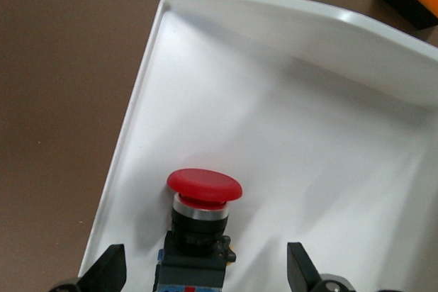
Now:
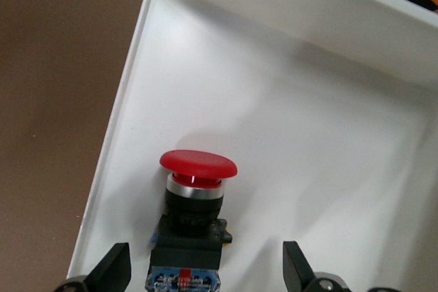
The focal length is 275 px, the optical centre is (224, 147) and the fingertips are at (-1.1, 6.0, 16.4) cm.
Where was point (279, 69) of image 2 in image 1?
[275, 85]
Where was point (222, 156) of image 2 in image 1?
[227, 175]
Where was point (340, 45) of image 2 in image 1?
[338, 65]
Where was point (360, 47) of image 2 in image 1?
[358, 69]
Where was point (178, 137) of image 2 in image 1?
[185, 155]
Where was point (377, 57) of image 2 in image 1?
[376, 79]
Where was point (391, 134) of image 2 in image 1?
[392, 144]
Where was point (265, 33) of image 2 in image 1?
[265, 52]
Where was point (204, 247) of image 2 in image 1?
[209, 266]
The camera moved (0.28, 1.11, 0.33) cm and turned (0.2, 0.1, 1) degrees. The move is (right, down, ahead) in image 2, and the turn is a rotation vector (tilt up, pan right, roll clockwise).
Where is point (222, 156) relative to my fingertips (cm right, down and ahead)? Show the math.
Same point in image 1: (227, 175)
Lens distortion: small
Corrected for the turn = (227, 175) rotated by (-0.2, -0.1, -1) degrees = (227, 176)
Parallax in y = 176 − 156 = 20 px
Pixels from centre = 176 − 147 = 29 px
Depth = (focal length × move down − pixels from centre × move ahead) / parallax = (275 × 1.11 − 29 × 0.33) / 20 = (305.25 − 9.57) / 20 = 295.68 / 20 = 14.8 cm
Right of the camera = (x − centre x) × depth / focal length = (222 − 224) × 14.8 / 275 = -0.1 cm
Down from the camera = (y − centre y) × depth / focal length = (156 − 147) × 14.8 / 275 = 0.5 cm
From the fingertips = (right, down, depth) − fingertips = (-0.1, 0.5, 14.8) − (-1.1, 6.0, 16.4) = (1.0, -5.5, -1.6) cm
If I closed now, would that point be between the fingertips? no
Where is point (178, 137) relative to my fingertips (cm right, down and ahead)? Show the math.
Same point in image 1: (185, 155)
Lens distortion: small
Corrected for the turn = (185, 155) rotated by (-0.2, -0.1, -1) degrees = (185, 157)
Parallax in y = 157 − 137 = 20 px
Pixels from centre = 157 − 147 = 10 px
Depth = (focal length × move down − pixels from centre × move ahead) / parallax = (275 × 1.11 − 10 × 0.33) / 20 = (305.25 − 3.3) / 20 = 301.95 / 20 = 15.1 cm
Right of the camera = (x − centre x) × depth / focal length = (178 − 224) × 15.1 / 275 = -2.5 cm
Down from the camera = (y − centre y) × depth / focal length = (137 − 147) × 15.1 / 275 = -0.5 cm
From the fingertips = (right, down, depth) − fingertips = (-2.5, -0.5, 15.1) − (-1.1, 6.0, 16.4) = (-1.4, -6.5, -1.3) cm
If I closed now, would that point be between the fingertips? no
